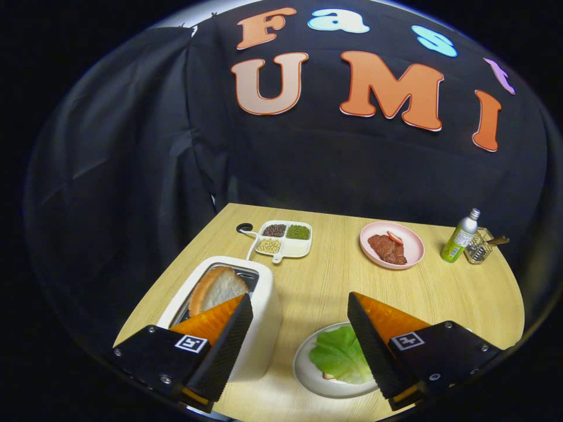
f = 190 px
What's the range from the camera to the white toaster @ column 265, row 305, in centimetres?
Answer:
20.4 centimetres
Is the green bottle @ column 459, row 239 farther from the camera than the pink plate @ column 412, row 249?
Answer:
no
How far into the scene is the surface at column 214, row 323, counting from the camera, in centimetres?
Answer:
9.3 centimetres
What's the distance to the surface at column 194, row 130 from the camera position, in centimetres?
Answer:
76.3 centimetres
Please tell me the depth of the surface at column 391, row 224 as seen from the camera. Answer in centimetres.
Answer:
56.0 centimetres
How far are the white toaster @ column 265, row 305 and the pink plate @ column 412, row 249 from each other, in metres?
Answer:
0.495 metres
